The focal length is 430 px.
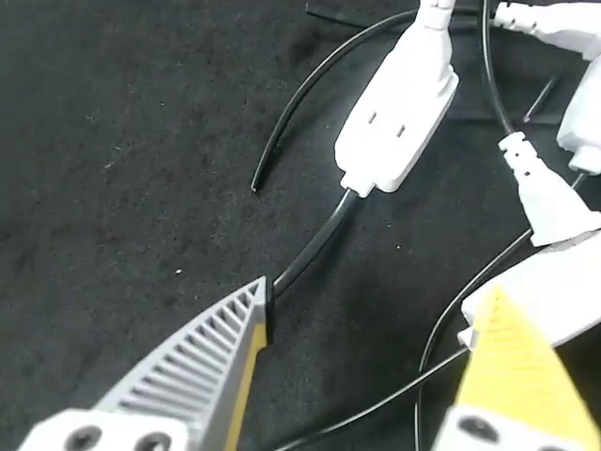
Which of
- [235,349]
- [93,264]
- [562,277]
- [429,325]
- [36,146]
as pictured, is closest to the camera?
[235,349]

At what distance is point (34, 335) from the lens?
0.18 meters

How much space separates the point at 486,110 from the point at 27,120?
0.21 metres

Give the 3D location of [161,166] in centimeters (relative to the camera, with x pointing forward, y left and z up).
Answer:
(19.5, 5.9, 2.4)

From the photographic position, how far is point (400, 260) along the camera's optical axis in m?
0.17

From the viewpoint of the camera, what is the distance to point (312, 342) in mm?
164

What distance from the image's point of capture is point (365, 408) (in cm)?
15.5

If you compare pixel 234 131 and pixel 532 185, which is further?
pixel 234 131

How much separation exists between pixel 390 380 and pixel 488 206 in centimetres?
7.6

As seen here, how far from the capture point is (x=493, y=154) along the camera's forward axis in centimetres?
17.2

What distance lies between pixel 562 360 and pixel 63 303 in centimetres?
19.6

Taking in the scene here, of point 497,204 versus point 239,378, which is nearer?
point 239,378

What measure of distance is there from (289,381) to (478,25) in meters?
0.16

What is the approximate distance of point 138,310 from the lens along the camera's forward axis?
0.18m

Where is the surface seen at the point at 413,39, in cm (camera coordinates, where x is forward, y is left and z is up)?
(15.1, -4.3, 6.3)

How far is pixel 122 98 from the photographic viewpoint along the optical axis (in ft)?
0.68

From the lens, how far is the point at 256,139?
0.625 feet

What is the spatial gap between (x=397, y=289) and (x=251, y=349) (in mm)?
76

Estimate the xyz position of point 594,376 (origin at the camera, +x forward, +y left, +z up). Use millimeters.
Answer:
(146, -104, -53)

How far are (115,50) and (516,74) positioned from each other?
0.19 m

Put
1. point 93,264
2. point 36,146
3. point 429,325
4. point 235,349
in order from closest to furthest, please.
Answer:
point 235,349
point 429,325
point 93,264
point 36,146

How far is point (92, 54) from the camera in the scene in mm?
218
